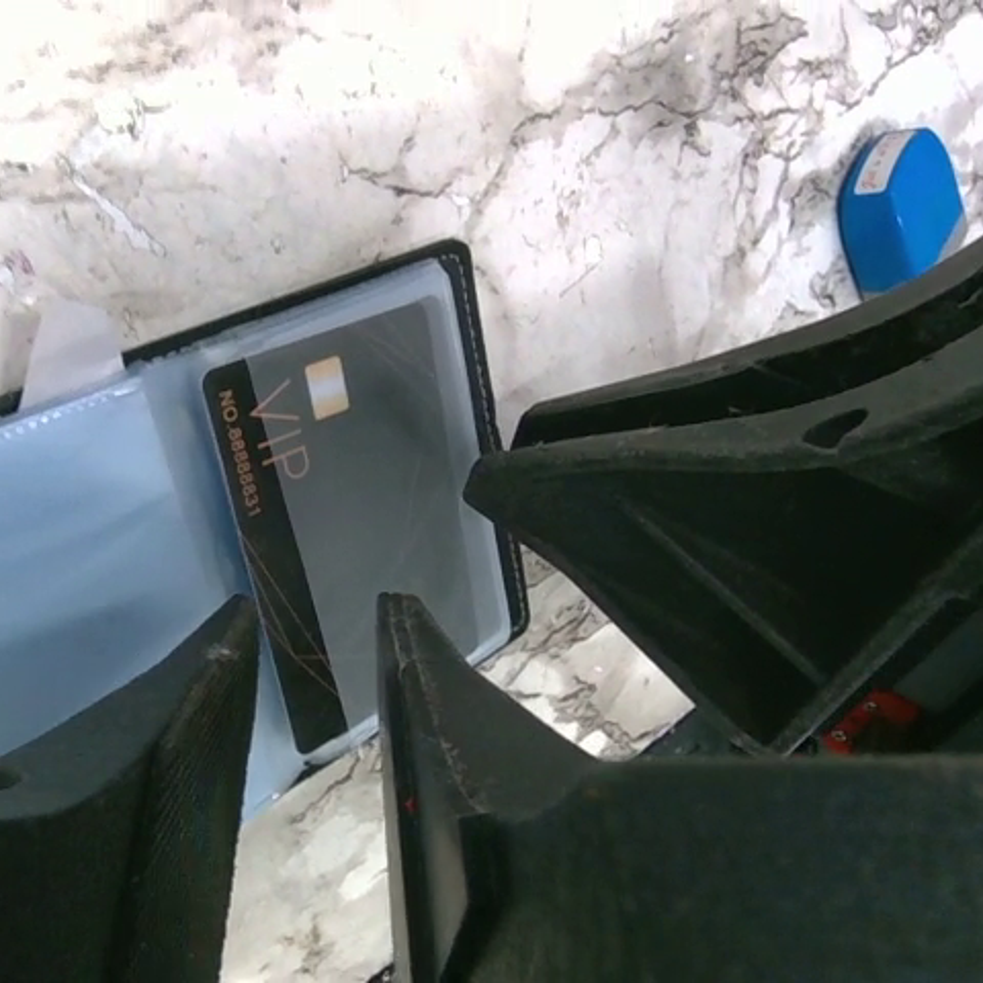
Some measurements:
<question>Determine how far the end effector tips are from the black card. Use mm.</question>
<answer>45</answer>
